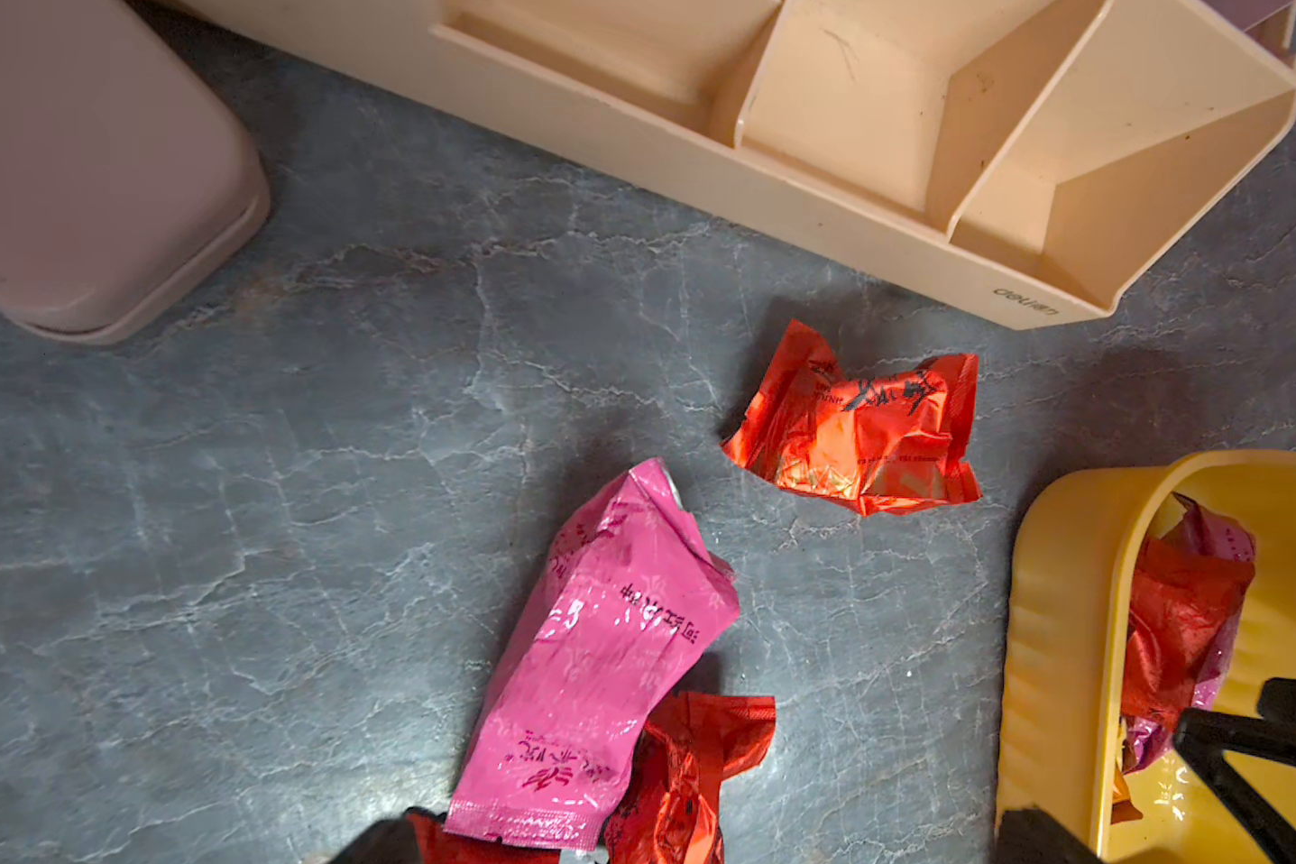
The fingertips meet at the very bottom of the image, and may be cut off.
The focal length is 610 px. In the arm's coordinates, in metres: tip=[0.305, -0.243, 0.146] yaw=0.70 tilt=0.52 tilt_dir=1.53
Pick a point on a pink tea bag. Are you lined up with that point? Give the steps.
Pink tea bag: pixel (635, 600)
Going straight down, the gripper lands at: (601, 658)
Gap right in the picture ≈ 0.009 m
Gap up in the picture ≈ 0.016 m
Picture right, in the arm's axes = (cos(yaw), sin(yaw)) = (cos(0.70), sin(0.70)) = (0.765, 0.644)
Picture up, in the arm's axes = (-sin(yaw), cos(yaw)) = (-0.644, 0.765)
Move = gap right × picture right + gap up × picture up = 0.009 × (0.765, 0.644) + 0.016 × (-0.644, 0.765) = (-0.003, 0.018) m
Target = tip + move = (0.305, -0.243) + (-0.003, 0.018) = (0.302, -0.225) m
Length of the move = √((-0.003)² + 0.018²) = 0.018 m
Lined up (within 0.02 m)? 0.018 < 0.02, so yes
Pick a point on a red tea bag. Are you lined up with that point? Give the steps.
Red tea bag: pixel (707, 735)
Going straight down, the gripper lands at: (601, 658)
Gap right in the picture ≈ 0.039 m
Gap up in the picture ≈ -0.037 m
Picture right, in the arm's axes = (cos(yaw), sin(yaw)) = (cos(0.70), sin(0.70)) = (0.765, 0.644)
Picture up, in the arm's axes = (-sin(yaw), cos(yaw)) = (-0.644, 0.765)
Move = gap right × picture right + gap up × picture up = 0.039 × (0.765, 0.644) + (-0.037) × (-0.644, 0.765) = (0.054, -0.003) m
Target = tip + move = (0.305, -0.243) + (0.054, -0.003) = (0.359, -0.246) m
Length of the move = √(0.054² + (-0.003)²) = 0.054 m
Lined up (within 0.02 m)? 0.054 ≥ 0.02, so no
